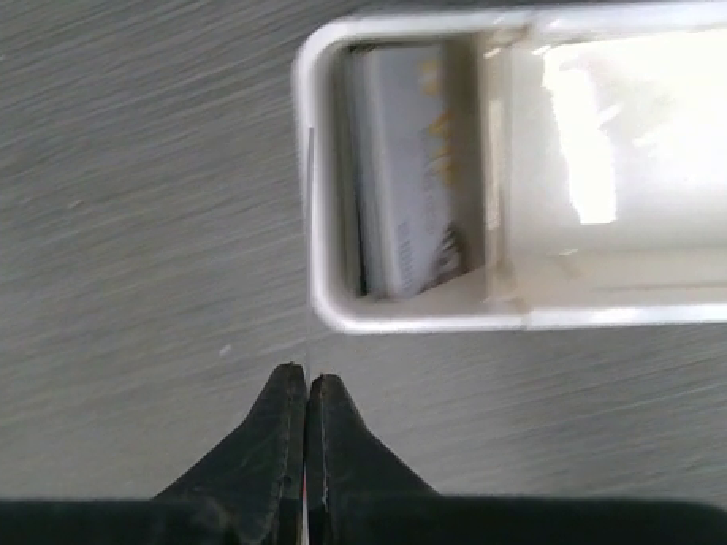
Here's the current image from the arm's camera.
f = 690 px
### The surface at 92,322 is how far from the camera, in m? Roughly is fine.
0.30 meters

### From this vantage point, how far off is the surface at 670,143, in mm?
267 millimeters

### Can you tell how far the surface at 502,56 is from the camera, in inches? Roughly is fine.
10 inches

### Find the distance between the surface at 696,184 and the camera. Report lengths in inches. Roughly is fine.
11 inches

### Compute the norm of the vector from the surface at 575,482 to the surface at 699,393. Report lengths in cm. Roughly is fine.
7 centimeters

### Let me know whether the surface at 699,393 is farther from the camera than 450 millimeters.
no

